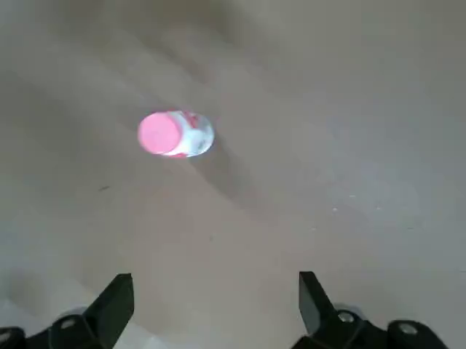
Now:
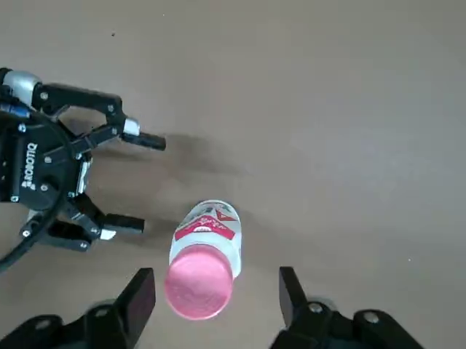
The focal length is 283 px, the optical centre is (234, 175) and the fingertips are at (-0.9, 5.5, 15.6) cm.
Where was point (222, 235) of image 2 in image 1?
[189, 121]
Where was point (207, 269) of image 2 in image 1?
[167, 127]
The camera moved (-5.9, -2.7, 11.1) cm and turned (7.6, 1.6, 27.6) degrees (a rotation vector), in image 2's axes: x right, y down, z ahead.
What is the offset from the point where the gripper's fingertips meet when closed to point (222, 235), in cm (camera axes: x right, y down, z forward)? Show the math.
Match in image 1: (189, 121)
Lens distortion: small
Corrected for the turn = (189, 121) rotated by (-7.6, -1.6, -27.6) degrees = (171, 186)
Shift in x = 171 - 222 = -51 px
Pixels from centre = 171 - 234 = -63 px
Depth = (focal length × move right - pixels from centre × move ahead) / shift = (283 × (-5.9) - (-63) × 11.1) / (-51) = (-1669.7 - (-699.3)) / (-51) = -970.4 / (-51) = 19.0 cm
Right of the camera = (x - centre x) × depth / focal length = (222 - 234) × 19.0 / 283 = -0.8 cm
Down from the camera = (y - centre y) × depth / focal length = (235 - 175) × 19.0 / 283 = 4.0 cm
Offset = (right, down, depth) - fingertips = (-0.8, 4.0, 19.0) - (-0.9, 5.5, 15.6) = (0.1, -1.5, 3.4) cm
Between the fingers? no
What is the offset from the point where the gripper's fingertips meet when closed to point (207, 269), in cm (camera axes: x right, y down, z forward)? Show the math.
Match in image 1: (167, 127)
Lens distortion: small
Corrected for the turn = (167, 127) rotated by (-7.6, -1.6, -27.6) degrees = (153, 202)
Shift in y = 202 - 269 = -67 px
Pixels from centre = 202 - 175 = 27 px
Depth = (focal length × move down - pixels from centre × move ahead) / shift = (283 × (-2.7) - 27 × 11.1) / (-67) = (-764.1 - 299.7) / (-67) = -1063.8 / (-67) = 15.9 cm
Right of the camera = (x - centre x) × depth / focal length = (207 - 234) × 15.9 / 283 = -1.5 cm
Down from the camera = (y - centre y) × depth / focal length = (269 - 175) × 15.9 / 283 = 5.3 cm
Offset = (right, down, depth) - fingertips = (-1.5, 5.3, 15.9) - (-0.9, 5.5, 15.6) = (-0.6, -0.2, 0.3) cm
Between the fingers? yes
